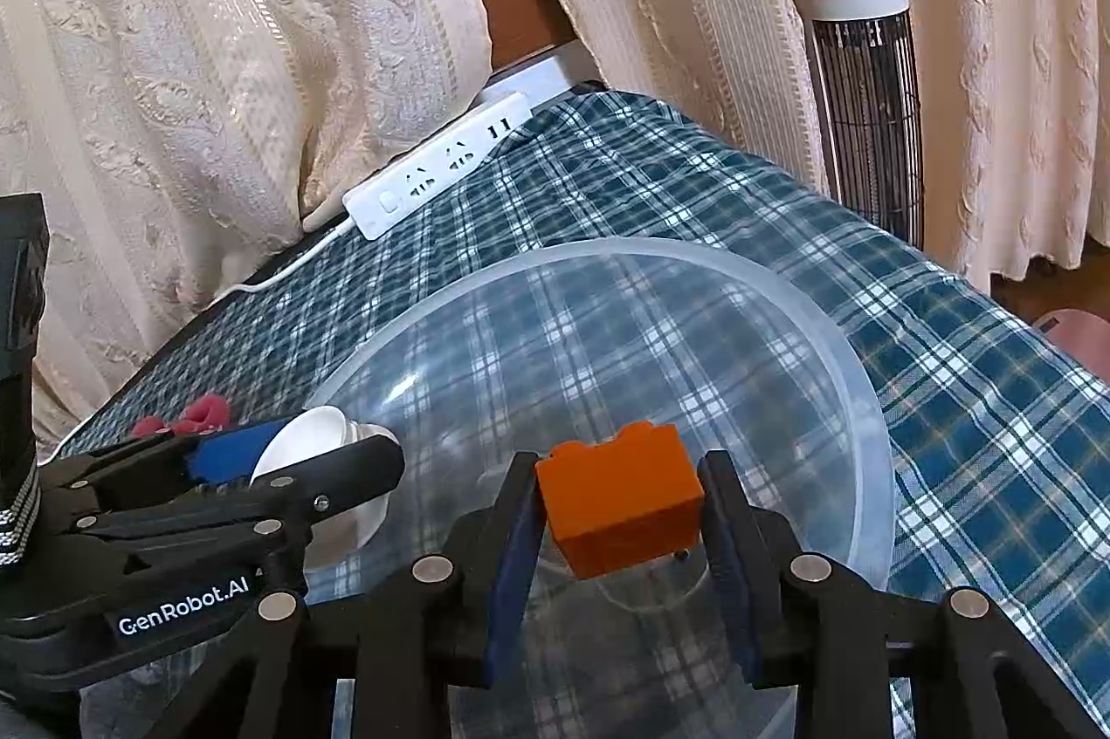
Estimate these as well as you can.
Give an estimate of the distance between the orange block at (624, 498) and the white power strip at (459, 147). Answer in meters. In the real scene, the orange block at (624, 498) and the white power strip at (459, 147) are separated by 0.411 m, point to point.
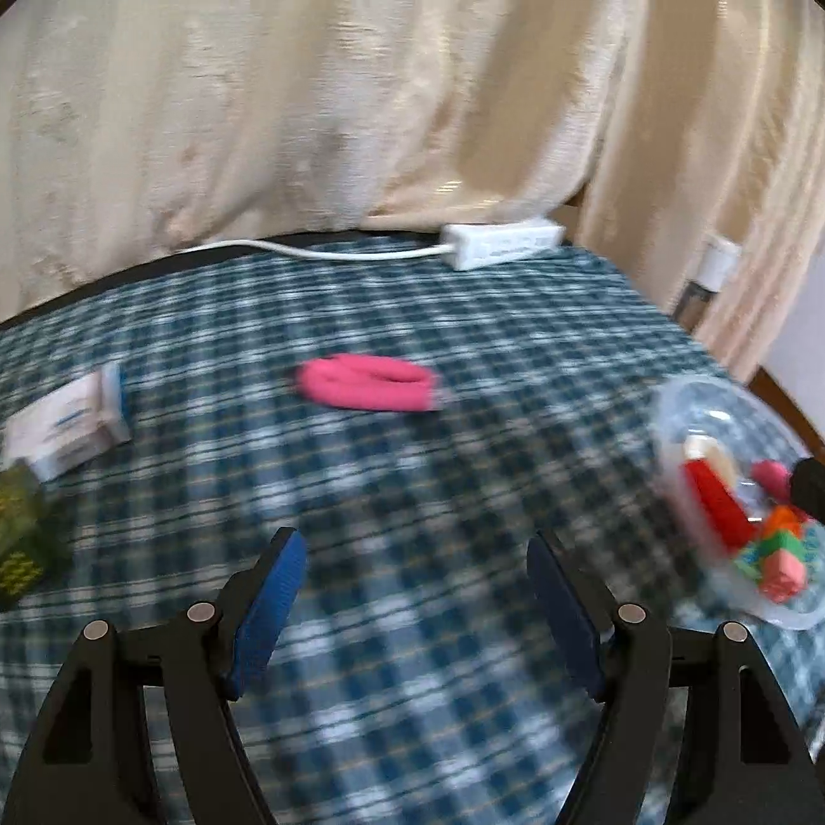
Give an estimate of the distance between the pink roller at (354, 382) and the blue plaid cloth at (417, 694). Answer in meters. In the real scene, the pink roller at (354, 382) and the blue plaid cloth at (417, 694) are separated by 0.171 m, point to point.
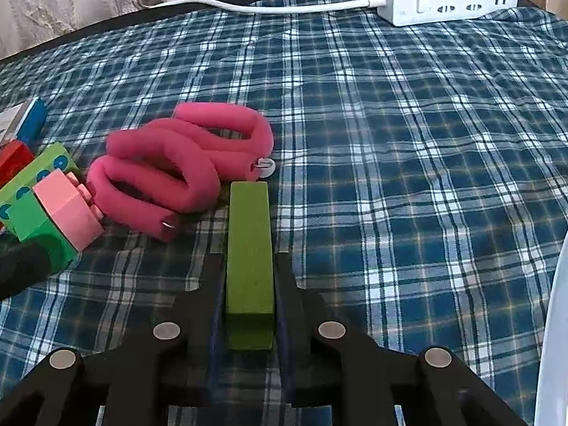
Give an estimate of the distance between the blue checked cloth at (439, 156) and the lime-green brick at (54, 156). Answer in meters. In the real scene, the blue checked cloth at (439, 156) and the lime-green brick at (54, 156) are separated by 0.219 m, point to point.
